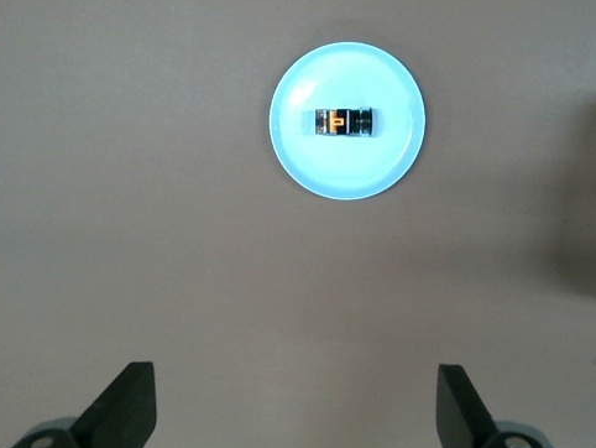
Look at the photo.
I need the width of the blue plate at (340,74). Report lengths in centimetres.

18.5 centimetres

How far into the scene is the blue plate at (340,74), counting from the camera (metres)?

0.570 metres

